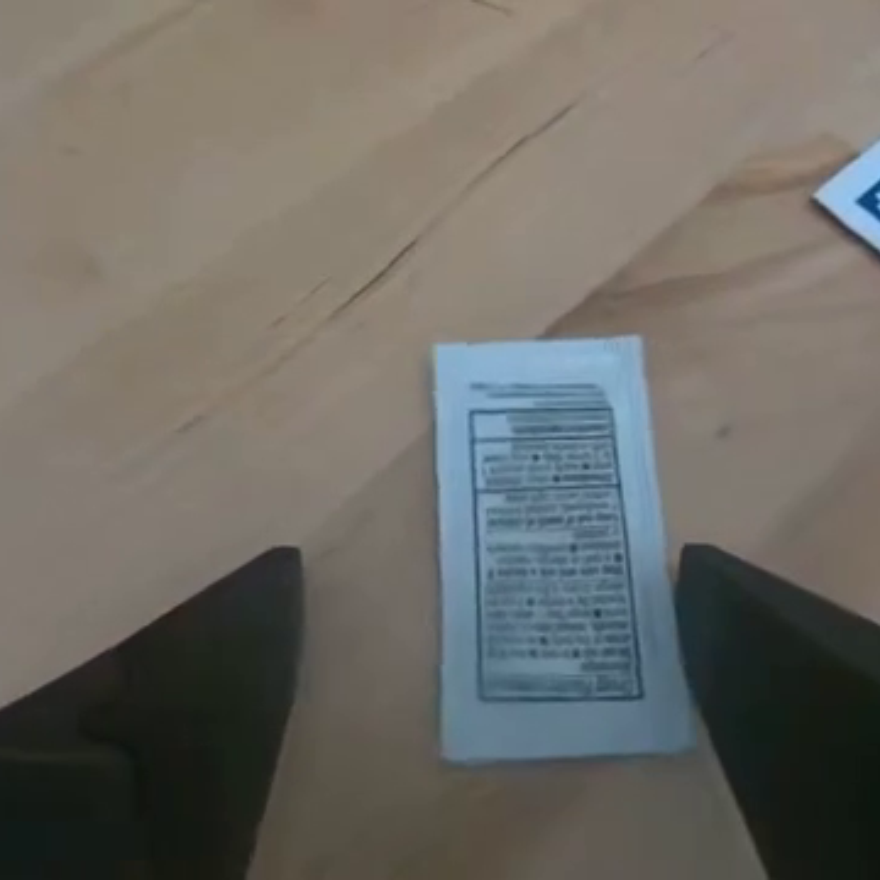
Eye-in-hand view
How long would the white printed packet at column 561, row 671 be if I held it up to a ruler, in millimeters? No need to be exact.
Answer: around 61 mm
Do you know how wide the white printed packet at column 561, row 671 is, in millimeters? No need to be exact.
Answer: around 32 mm
